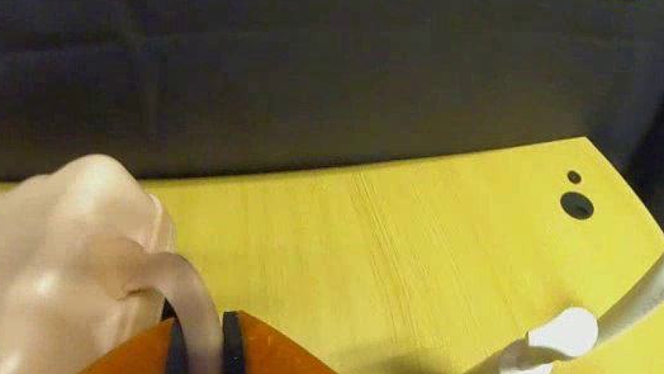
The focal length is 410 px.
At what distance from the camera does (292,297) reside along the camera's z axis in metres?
0.390

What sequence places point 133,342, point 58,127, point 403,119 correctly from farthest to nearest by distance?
point 403,119, point 58,127, point 133,342

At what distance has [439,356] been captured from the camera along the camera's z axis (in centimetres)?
36.2

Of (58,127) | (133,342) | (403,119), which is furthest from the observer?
(403,119)

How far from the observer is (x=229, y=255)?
415mm

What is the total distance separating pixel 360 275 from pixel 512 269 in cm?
18.7

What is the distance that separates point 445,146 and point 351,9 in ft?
0.845

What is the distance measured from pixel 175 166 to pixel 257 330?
1.086 ft

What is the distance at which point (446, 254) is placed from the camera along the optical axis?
1.472ft

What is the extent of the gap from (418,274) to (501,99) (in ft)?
0.822

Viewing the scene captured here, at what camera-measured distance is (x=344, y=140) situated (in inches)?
17.46

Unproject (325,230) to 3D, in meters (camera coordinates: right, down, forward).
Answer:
(-0.006, 0.054, 0.452)

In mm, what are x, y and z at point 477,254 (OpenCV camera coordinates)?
(173, 91, 452)

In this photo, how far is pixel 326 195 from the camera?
0.483 m

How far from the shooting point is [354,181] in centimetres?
50.2

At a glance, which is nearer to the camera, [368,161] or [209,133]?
[209,133]

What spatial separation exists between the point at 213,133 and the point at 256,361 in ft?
1.040

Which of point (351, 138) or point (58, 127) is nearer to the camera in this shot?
point (58, 127)

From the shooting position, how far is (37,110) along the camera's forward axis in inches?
11.76

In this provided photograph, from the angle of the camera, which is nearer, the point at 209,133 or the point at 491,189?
the point at 209,133

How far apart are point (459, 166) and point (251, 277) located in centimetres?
32.0

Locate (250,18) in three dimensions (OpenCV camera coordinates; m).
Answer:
(-0.059, -0.151, 0.290)

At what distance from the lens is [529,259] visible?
0.452m
